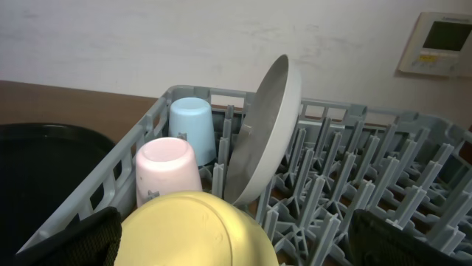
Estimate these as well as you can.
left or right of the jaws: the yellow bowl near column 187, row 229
left
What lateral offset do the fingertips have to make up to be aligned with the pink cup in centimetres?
left 6.2 centimeters
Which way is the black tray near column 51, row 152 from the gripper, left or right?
left
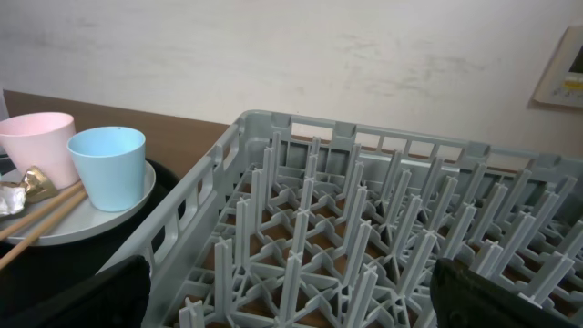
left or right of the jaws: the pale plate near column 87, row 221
left
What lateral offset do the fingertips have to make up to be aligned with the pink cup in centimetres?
left 29.2 centimeters
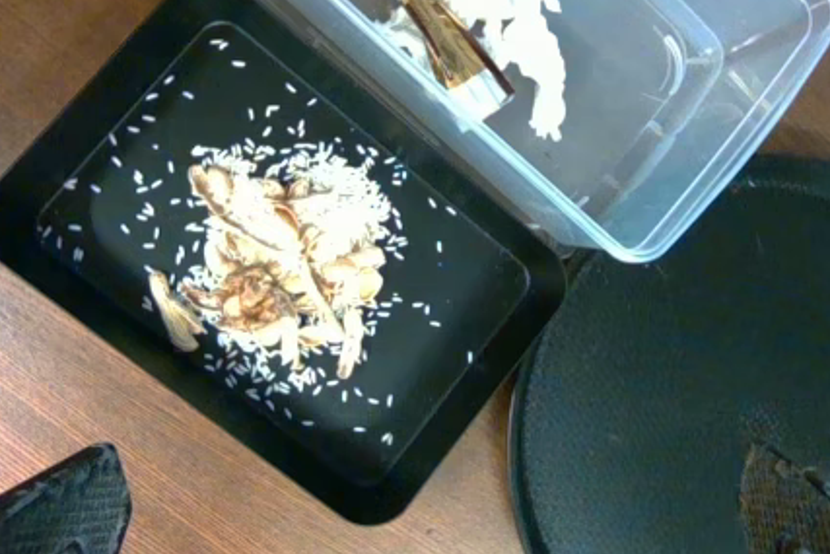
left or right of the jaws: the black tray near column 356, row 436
left
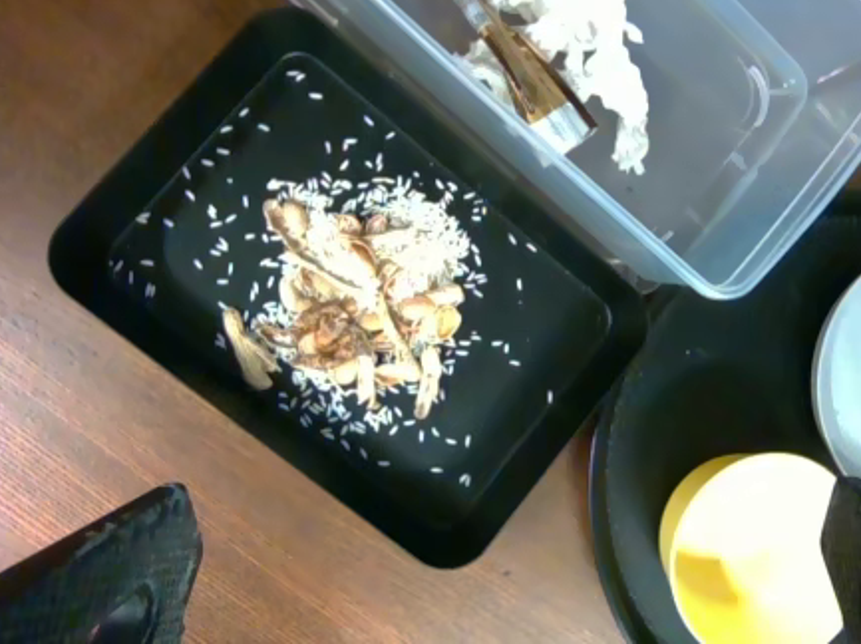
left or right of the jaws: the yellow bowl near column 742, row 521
right
